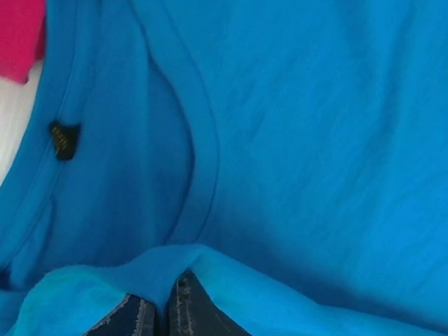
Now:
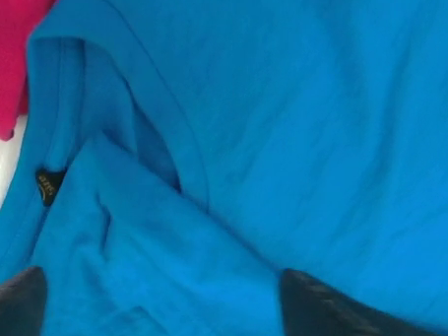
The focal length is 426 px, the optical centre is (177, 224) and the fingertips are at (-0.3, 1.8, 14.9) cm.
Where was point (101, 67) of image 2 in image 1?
[117, 15]
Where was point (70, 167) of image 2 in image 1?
[85, 119]
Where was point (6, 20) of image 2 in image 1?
out of view
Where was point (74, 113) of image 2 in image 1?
[89, 62]
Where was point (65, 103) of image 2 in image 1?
[81, 52]
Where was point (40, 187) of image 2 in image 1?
[54, 139]
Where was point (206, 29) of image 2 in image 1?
out of view
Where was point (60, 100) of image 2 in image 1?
[76, 49]
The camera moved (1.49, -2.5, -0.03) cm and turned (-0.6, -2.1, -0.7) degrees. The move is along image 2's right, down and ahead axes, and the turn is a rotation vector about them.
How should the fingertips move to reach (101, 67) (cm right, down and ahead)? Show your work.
In image 1: (117, 15)
Lens distortion: small
With the camera's turn undone = (117, 15) rotated by (0.6, 2.1, 0.7) degrees = (135, 10)
Shift in y = 10 − 67 = -57 px
Pixels from centre = 10 − 224 = -214 px
Depth = (focal length × move down − pixels from centre × move ahead) ÷ shift = (426 × (-2.5) − (-214) × (-0.03)) ÷ (-57) = (-1065 − 6.42) ÷ (-57) = -1071.42 ÷ (-57) = 18.8 cm
Right of the camera = (x − centre x) × depth ÷ focal length = (101 − 177) × 18.8 ÷ 426 = -3.4 cm
Down from the camera = (y − centre y) × depth ÷ focal length = (67 − 224) × 18.8 ÷ 426 = -6.9 cm
From the fingertips = (right, down, depth) − fingertips = (-3.4, -6.9, 18.8) − (-0.3, 1.8, 14.9) = (-3.1, -8.7, 3.9) cm
Between the fingers? no
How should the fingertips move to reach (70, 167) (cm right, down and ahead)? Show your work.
In image 1: (85, 119)
Lens distortion: small
With the camera's turn undone = (85, 119) rotated by (0.6, 2.1, 0.7) degrees = (102, 114)
Shift in y = 114 − 167 = -53 px
Pixels from centre = 114 − 224 = -110 px
Depth = (focal length × move down − pixels from centre × move ahead) ÷ shift = (426 × (-2.5) − (-110) × (-0.03)) ÷ (-53) = (-1065 − 3.3) ÷ (-53) = -1068.3 ÷ (-53) = 20.2 cm
Right of the camera = (x − centre x) × depth ÷ focal length = (70 − 177) × 20.2 ÷ 426 = -5.1 cm
Down from the camera = (y − centre y) × depth ÷ focal length = (167 − 224) × 20.2 ÷ 426 = -2.7 cm
From the fingertips = (right, down, depth) − fingertips = (-5.1, -2.7, 20.2) − (-0.3, 1.8, 14.9) = (-4.8, -4.5, 5.3) cm
Between the fingers? no
